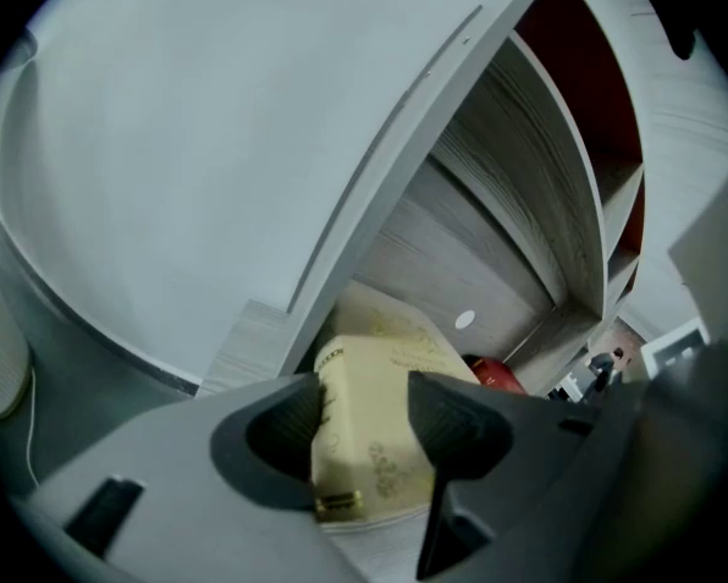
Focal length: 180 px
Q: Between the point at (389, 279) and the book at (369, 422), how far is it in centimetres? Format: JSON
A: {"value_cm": 19.9}
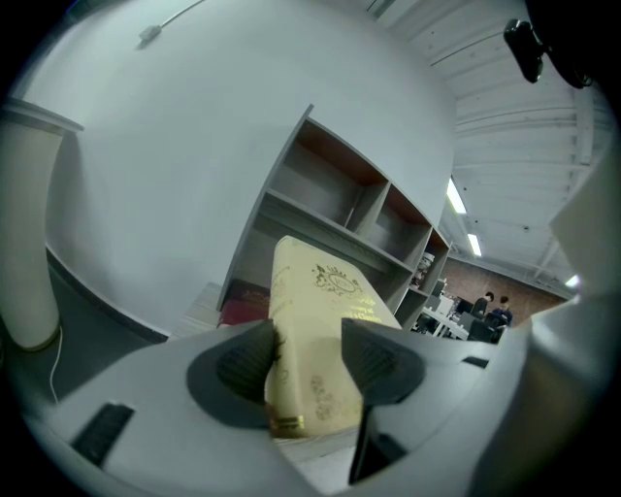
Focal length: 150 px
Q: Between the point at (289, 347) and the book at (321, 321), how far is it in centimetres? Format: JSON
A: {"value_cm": 3.3}
